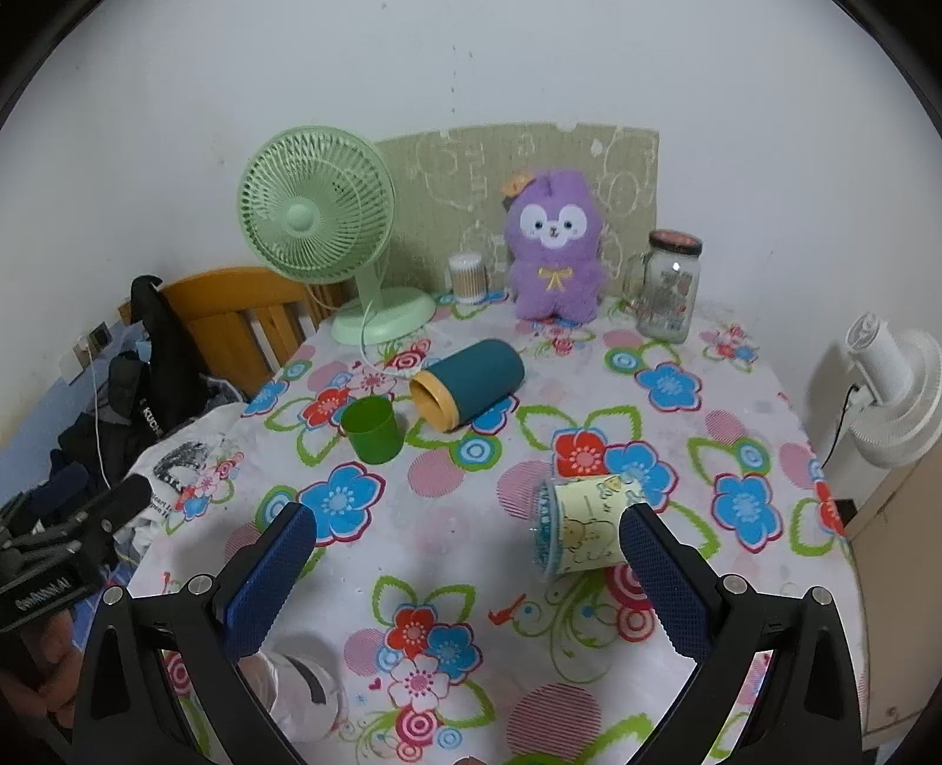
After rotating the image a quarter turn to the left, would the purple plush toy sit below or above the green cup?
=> above
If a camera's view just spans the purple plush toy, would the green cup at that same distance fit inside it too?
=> yes
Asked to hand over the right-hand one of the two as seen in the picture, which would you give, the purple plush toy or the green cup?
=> the purple plush toy
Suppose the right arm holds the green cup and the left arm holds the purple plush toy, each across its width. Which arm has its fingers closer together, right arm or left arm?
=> right arm
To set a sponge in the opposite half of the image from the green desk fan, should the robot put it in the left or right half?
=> right
